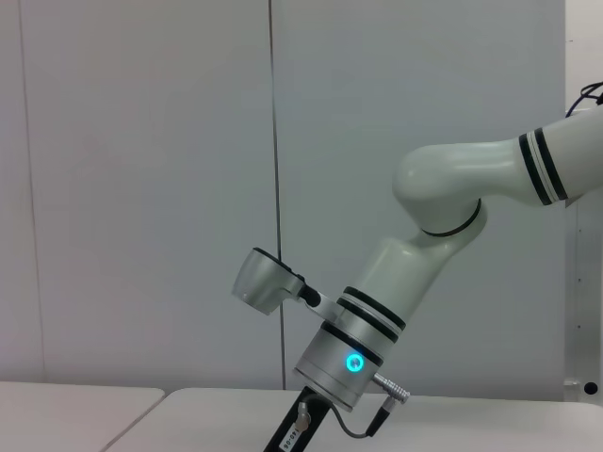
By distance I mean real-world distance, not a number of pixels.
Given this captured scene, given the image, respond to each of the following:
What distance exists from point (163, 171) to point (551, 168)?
532 mm

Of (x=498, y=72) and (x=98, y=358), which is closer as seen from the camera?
(x=498, y=72)

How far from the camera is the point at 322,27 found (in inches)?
29.09

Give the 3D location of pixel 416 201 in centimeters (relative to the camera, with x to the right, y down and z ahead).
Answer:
(10.0, -2.3, 47.4)

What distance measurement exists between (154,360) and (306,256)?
0.279 metres

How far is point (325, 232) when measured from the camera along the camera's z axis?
779mm

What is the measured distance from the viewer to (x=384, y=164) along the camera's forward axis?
750mm

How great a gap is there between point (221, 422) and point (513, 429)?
0.338 metres

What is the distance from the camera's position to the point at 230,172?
2.596 ft

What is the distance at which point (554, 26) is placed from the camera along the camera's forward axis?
688mm

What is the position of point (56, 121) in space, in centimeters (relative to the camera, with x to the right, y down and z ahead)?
(-34.1, -15.3, 82.6)

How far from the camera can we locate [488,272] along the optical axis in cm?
74.5

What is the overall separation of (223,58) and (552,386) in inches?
23.94

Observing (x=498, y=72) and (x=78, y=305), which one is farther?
(x=78, y=305)

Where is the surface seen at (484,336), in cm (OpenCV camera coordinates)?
(24.8, 14.2, 75.7)

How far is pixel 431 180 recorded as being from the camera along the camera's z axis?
1.529 feet

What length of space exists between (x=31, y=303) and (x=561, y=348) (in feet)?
2.459

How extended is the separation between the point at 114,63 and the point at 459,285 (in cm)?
55.6

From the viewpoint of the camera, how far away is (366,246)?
0.771m

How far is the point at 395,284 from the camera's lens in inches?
18.98
